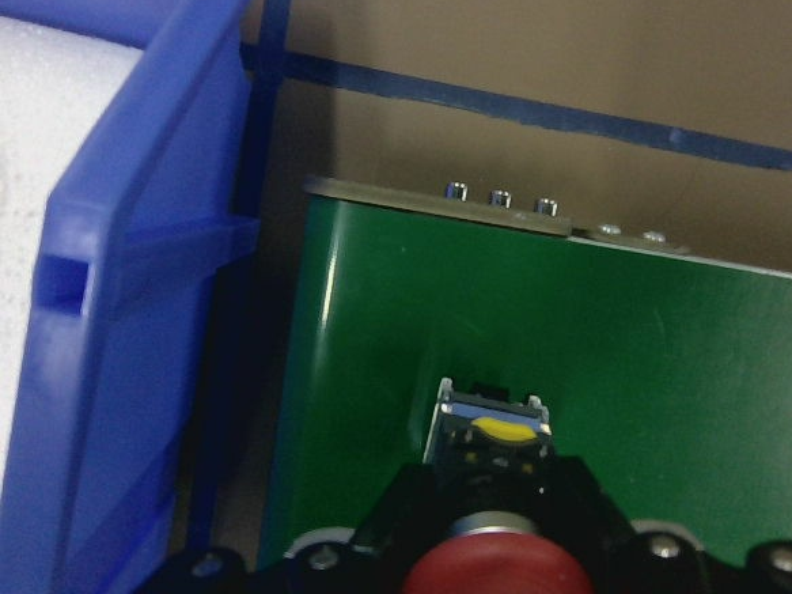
**State whether the white foam seen at (61, 78) appears left or right of the gripper.**
Left

**Lining up with the yellow button seen at (508, 431) — what's the left/right and up/down move for the gripper?**
Right by 0.005 m and up by 0.018 m

**How far should you strafe to line up with the blue bin seen at (140, 230)?**
Left by 0.084 m

**How far should the end effector advance along its axis to be level with the white foam seen at (61, 78)?**
Around 0.066 m

**Determine the vertical component, in the gripper camera image, of the white foam seen at (61, 78)'s offset from the gripper's pointing line.**
Up by 0.116 m

